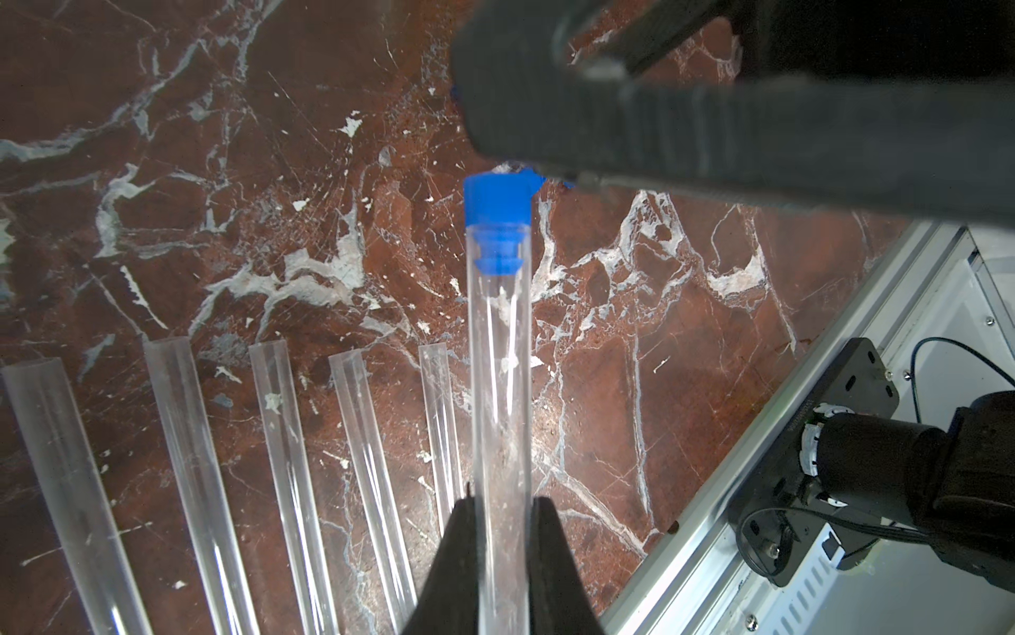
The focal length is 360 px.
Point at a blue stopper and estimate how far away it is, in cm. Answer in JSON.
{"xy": [498, 194], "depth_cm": 7.5}
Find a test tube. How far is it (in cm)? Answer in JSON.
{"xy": [167, 353], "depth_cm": 16.2}
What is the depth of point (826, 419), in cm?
27.3
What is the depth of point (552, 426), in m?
0.222
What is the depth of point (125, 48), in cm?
16.8
